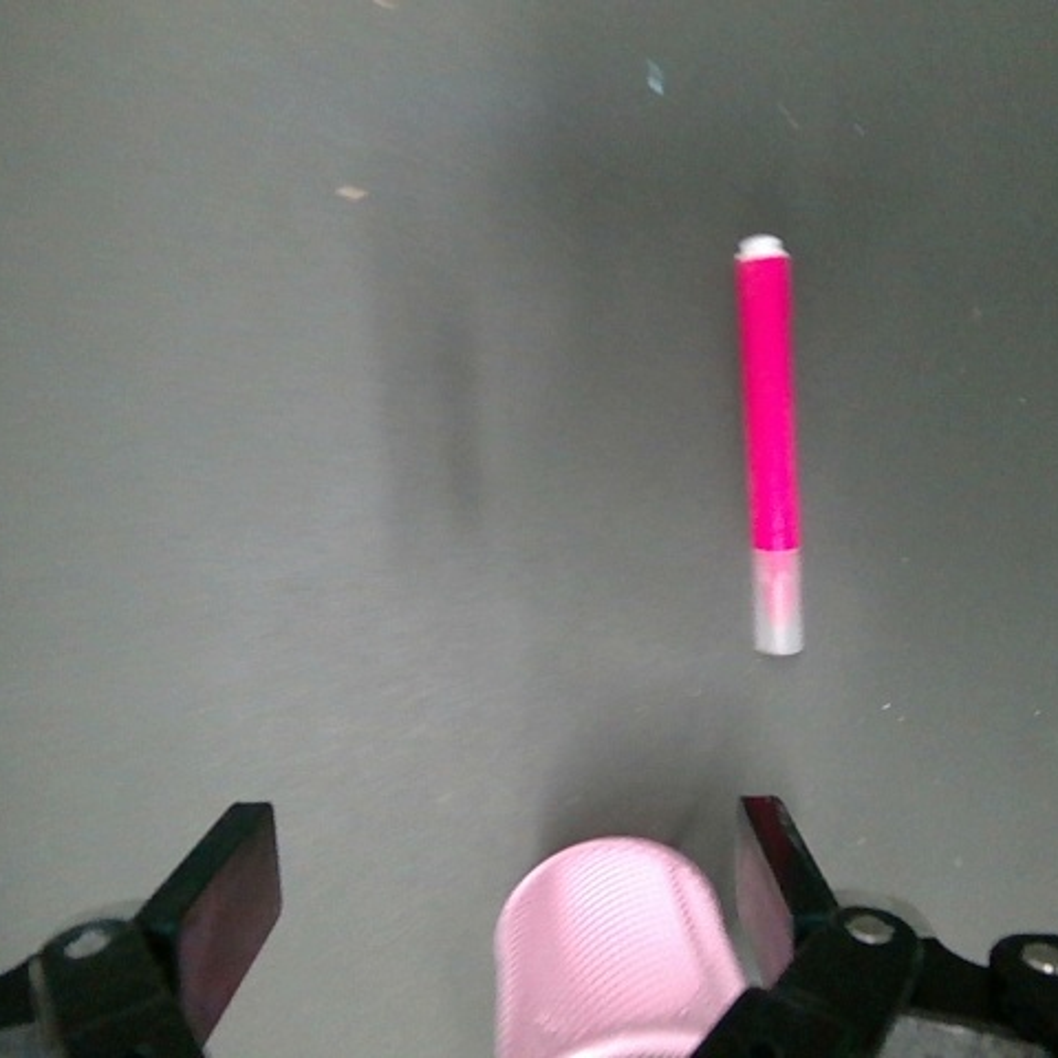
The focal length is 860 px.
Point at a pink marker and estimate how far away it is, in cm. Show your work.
Pixel: (761, 265)
Endpoints: (761, 236), (783, 652)
Size in pixels = √((783 − 761)² + (652 − 236)²) = 417 px
Real size ≈ 13.6 cm
Distance from the camera = focal length × real size / size in pixels = 860 × 13.6 / 417 = 28.0 cm
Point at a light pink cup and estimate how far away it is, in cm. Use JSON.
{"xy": [613, 953], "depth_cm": 24.8}
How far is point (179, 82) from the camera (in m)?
0.255
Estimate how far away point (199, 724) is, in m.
0.292
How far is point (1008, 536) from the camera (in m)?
0.297
